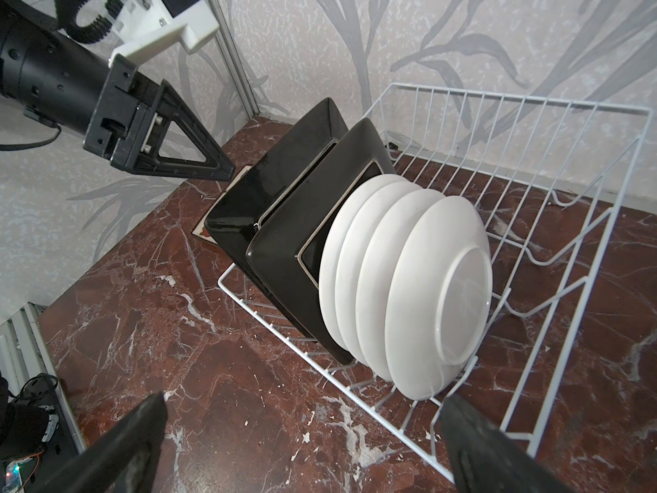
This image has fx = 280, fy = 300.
How far ahead of the fingertips, along the approach axis, is the square plate located at (x=286, y=247) in meters? Number only.
0.166

How far ahead of the fingertips, along the approach axis, is the round white plate located at (x=395, y=226) in meters? Number only.
0.171

Relative to my fingertips, how far to the side is the round white plate located at (x=395, y=226) in meters? Number only. Count right as positive.
0.091

Sideways, where's the square plate located at (x=286, y=247) compared to the fingertips in meters? Number only. Use signs: + is right.
-0.009

